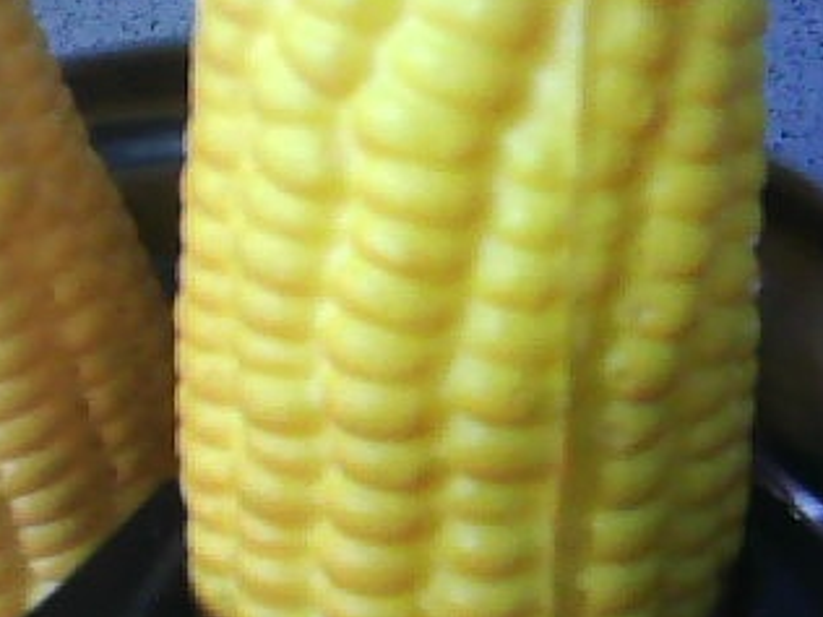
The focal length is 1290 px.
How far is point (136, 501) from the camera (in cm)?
12.1
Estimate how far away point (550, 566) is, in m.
0.090
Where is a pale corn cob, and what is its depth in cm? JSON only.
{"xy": [475, 186], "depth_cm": 8.1}
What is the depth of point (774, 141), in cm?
29.2
